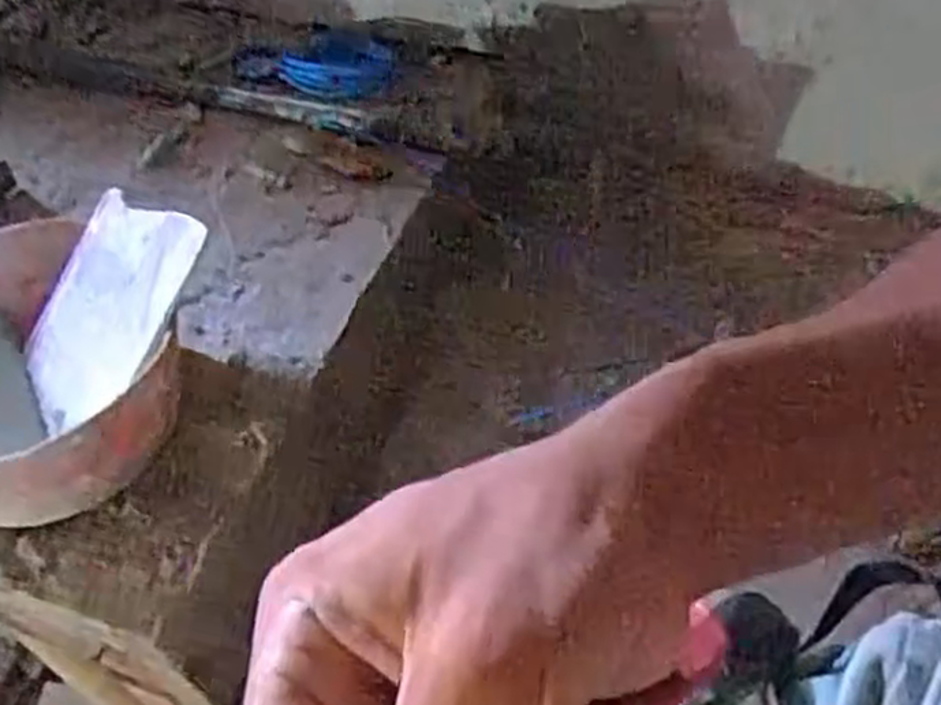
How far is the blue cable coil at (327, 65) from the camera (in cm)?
75.5
